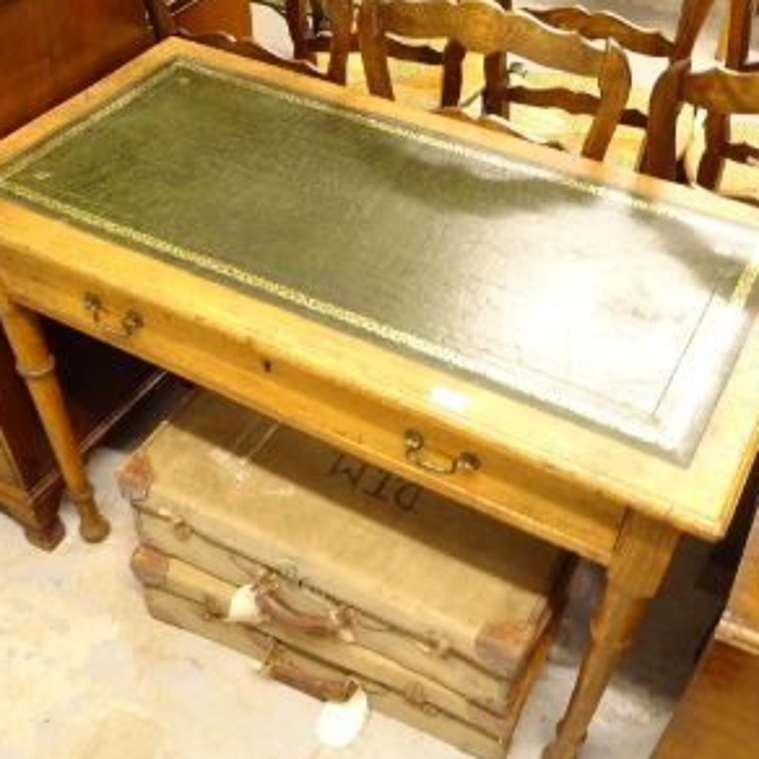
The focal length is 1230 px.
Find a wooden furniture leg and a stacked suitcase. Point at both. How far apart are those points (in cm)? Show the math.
Wooden furniture leg: at (40, 385), depth ≈ 181.7 cm
Stacked suitcase: at (339, 573), depth ≈ 168.7 cm
Difference in the image plane ≈ 51.6 cm
Depth difference = 181.7 − 168.7 = 13.0 cm
Distance = √(difference in the image plane² + depth difference²) = √(51.6² + 13.0²) = 53.2 cm
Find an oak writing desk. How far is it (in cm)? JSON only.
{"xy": [406, 305], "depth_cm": 147.8}
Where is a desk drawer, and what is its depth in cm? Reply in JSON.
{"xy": [328, 409], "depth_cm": 150.0}
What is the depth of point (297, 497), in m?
1.77
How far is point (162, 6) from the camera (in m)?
1.94
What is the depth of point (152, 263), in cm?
152.4
